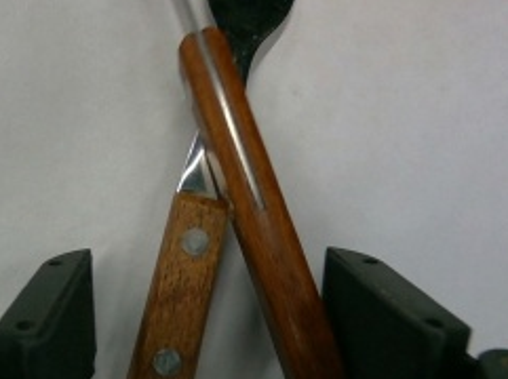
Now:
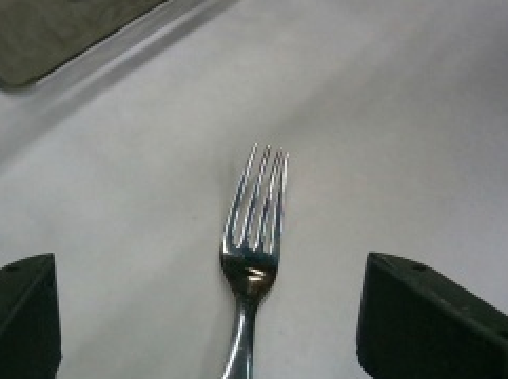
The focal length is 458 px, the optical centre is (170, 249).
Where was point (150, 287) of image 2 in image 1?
[103, 37]
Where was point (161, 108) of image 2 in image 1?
out of view
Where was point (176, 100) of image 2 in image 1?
out of view
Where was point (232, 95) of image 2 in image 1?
out of view
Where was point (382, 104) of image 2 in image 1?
out of view
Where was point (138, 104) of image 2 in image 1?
out of view
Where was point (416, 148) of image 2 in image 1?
out of view
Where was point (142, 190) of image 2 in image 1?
out of view
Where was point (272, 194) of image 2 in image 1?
out of view
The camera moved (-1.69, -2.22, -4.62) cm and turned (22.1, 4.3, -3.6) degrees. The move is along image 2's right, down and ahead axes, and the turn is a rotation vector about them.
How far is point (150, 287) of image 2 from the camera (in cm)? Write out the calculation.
In image 1: (103, 37)
Lens distortion: small
Corrected for the turn = (103, 37) rotated by (-22.1, -4.3, 3.6) degrees = (82, 221)
Disparity in x = 82 − 150 = -68 px
Pixels from centre = 82 − 170 = -88 px
Depth = (focal length × move right − pixels from centre × move ahead) / disparity = (458 × (-1.69) − (-88) × (-4.62)) / (-68) = (-774.02 − 406.56) / (-68) = -1180.58 / (-68) = 17.4 cm
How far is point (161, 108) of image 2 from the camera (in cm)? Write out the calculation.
In image 1: out of view, so can't triangulate
Estimated depth ≈ 21.1 cm
